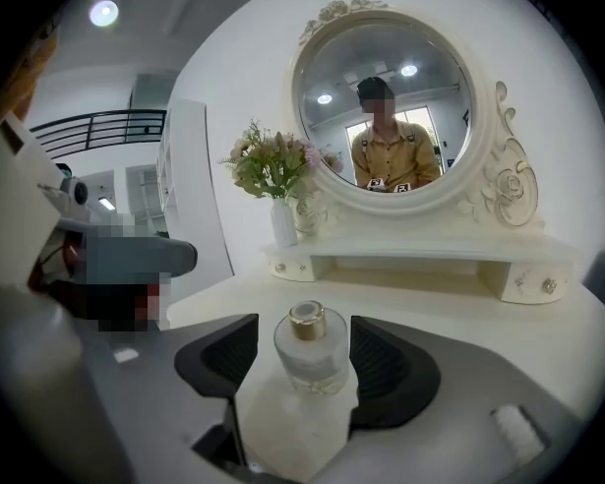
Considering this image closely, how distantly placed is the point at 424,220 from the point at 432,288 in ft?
0.45

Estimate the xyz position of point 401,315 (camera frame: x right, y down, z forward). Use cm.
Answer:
(15.7, 11.5, 19.5)

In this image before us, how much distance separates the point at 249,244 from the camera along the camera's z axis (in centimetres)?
72.4

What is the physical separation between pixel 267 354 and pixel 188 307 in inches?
11.43

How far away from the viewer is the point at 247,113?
48.1 cm

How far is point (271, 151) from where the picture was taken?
315 mm

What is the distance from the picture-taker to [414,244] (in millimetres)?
231

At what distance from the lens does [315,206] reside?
0.41 m

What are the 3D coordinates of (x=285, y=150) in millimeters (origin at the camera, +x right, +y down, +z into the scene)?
(-38, -212, 310)

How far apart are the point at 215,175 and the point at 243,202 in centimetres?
36.1

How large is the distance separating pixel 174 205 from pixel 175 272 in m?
1.58

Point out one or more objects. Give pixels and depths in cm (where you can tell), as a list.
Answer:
- small container (310,354)
- vase (282,222): 37.3 cm

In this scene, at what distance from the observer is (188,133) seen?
689 mm

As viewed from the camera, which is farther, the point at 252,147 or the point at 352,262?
the point at 352,262

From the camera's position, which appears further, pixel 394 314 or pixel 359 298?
pixel 359 298

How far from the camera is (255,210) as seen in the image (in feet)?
2.02

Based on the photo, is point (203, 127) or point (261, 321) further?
point (203, 127)

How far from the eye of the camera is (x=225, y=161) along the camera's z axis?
0.33 metres
